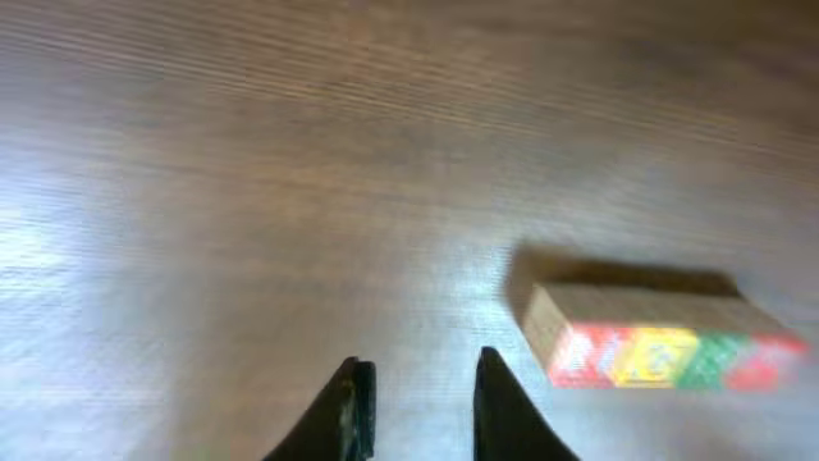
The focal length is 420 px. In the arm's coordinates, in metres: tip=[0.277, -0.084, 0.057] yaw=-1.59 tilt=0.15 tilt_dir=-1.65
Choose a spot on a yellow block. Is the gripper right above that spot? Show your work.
Yellow block: pixel (649, 366)
Going straight down, the gripper lands at: (380, 236)
Gap right in the picture ≈ 0.108 m
Gap up in the picture ≈ -0.054 m
Picture right, in the arm's axes = (cos(yaw), sin(yaw)) = (cos(-1.59), sin(-1.59)) = (-0.019, -1.000)
Picture up, in the arm's axes = (-sin(yaw), cos(yaw)) = (1.000, -0.019)
Move = gap right × picture right + gap up × picture up = 0.108 × (-0.019, -1.000) + (-0.054) × (1.000, -0.019) = (-0.056, -0.107) m
New position = tip + move = (0.277, -0.084) + (-0.056, -0.107) = (0.221, -0.191) m
Length of the move = √((-0.056)² + (-0.107)²) = 0.121 m
Lined up (within 0.02 m)? 0.121 ≥ 0.02, so no
